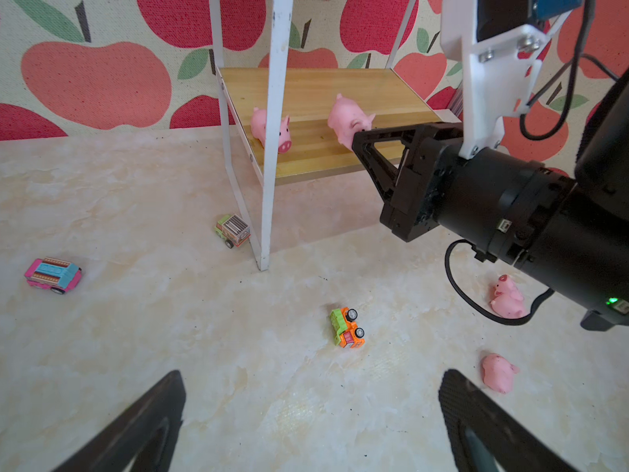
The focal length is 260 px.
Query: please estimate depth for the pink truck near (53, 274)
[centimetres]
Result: 28.6 centimetres
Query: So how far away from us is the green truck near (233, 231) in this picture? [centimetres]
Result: 35.9 centimetres
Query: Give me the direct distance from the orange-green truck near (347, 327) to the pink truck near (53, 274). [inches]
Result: 13.2 inches
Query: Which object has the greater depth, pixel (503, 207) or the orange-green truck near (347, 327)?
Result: The orange-green truck near (347, 327)
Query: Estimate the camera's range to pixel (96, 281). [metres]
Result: 0.322 metres
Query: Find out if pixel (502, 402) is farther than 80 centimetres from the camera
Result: No
